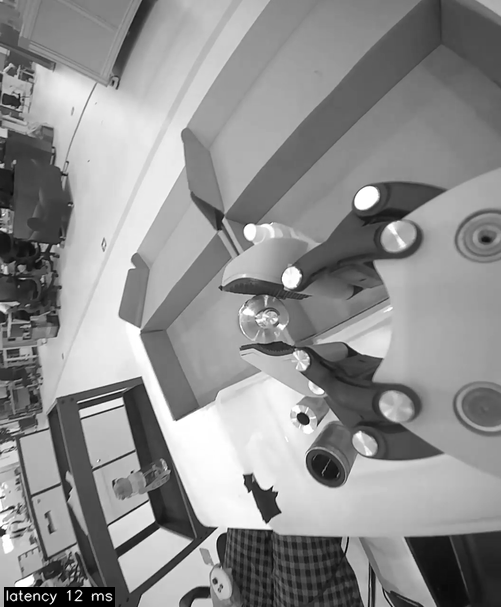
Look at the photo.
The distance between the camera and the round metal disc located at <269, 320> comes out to 11 cm.
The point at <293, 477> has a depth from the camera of 34 cm.
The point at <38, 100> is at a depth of 391 cm.
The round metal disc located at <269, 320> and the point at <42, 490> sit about 206 cm from each other.
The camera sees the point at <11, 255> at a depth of 324 cm.
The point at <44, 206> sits 263 cm from the camera.
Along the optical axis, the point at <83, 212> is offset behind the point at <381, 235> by 252 cm.
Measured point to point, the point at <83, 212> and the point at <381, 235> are 335 cm apart.
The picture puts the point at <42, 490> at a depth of 132 cm.
